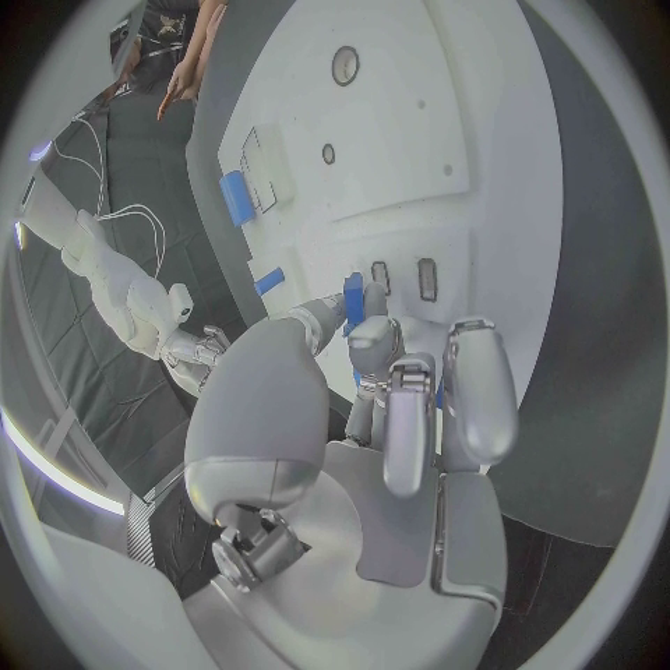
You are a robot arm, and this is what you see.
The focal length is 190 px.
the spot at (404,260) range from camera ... 12cm.
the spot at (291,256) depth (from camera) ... 21cm.
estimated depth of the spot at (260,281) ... 22cm.
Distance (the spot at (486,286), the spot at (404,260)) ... 6cm.
